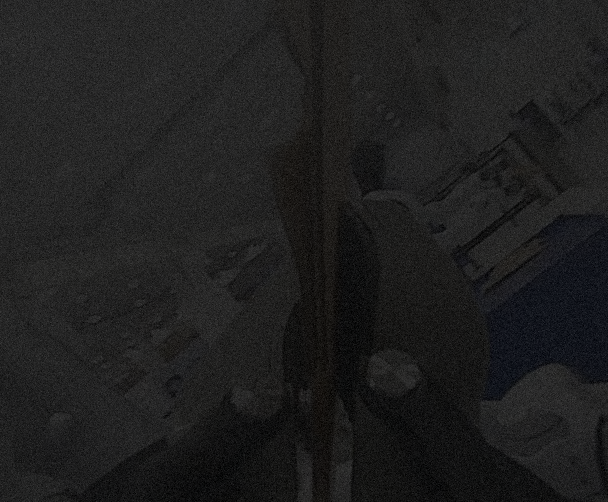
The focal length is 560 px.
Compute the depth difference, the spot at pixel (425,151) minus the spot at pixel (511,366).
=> 16.0 feet
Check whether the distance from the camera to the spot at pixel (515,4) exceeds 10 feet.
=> yes
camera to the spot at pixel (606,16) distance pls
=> 13.9 feet
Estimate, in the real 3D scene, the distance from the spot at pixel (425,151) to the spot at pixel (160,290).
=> 10.8 feet
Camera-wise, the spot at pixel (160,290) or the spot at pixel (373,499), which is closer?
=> the spot at pixel (373,499)
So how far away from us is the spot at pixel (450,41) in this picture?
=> 20.1 feet
